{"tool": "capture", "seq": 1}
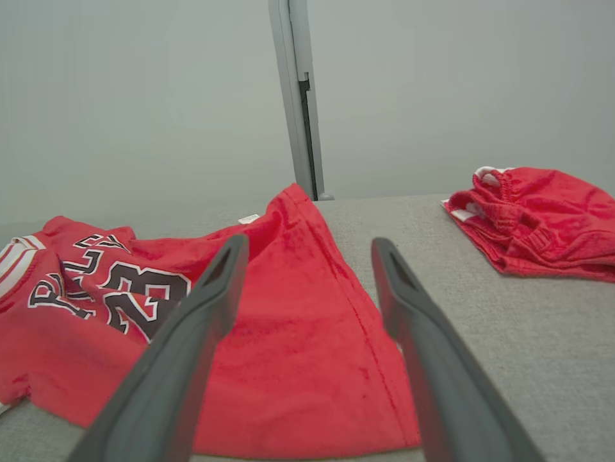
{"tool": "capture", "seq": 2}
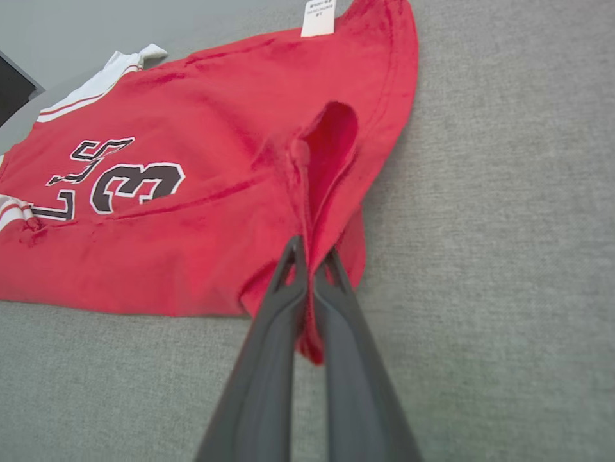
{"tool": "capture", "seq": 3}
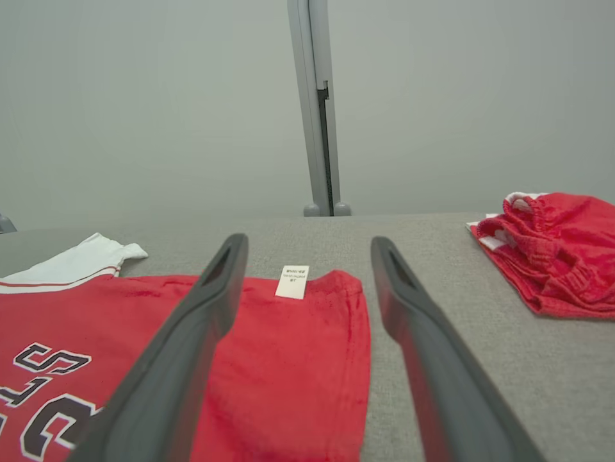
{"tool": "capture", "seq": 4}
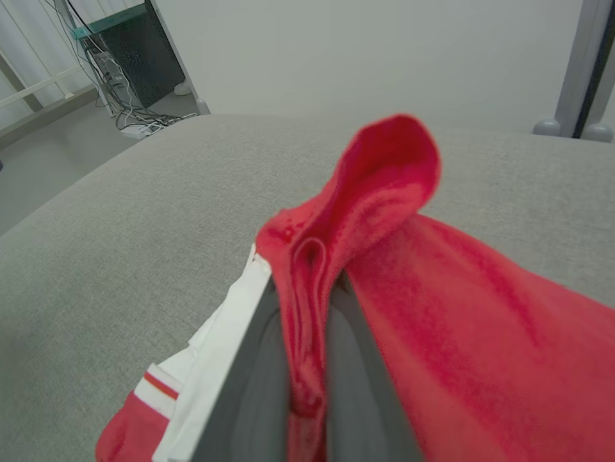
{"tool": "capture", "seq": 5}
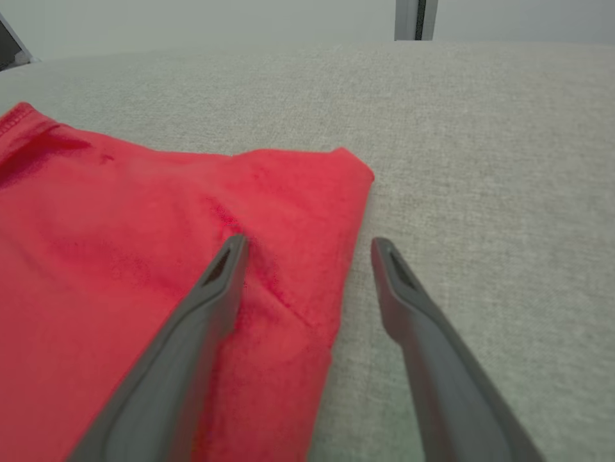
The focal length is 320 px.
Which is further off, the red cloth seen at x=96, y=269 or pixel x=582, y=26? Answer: pixel x=582, y=26
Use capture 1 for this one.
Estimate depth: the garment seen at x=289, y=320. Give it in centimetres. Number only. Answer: 22.4
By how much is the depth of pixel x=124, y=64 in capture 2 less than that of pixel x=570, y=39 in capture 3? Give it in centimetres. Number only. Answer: 14.6
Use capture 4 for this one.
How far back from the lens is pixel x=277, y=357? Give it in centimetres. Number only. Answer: 6.7
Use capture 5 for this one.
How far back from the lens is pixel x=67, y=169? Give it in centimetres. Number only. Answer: 16.7
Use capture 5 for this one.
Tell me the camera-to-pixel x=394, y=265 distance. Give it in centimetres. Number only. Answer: 9.4
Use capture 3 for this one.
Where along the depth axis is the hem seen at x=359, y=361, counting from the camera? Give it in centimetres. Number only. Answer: 21.5
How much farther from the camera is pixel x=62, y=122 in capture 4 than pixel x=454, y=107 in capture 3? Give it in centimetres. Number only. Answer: 156.6
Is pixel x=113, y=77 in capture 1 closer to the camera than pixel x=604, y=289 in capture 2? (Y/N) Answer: N
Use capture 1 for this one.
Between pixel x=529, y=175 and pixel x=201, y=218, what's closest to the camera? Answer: pixel x=529, y=175
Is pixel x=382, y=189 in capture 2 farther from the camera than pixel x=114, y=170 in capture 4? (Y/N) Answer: N
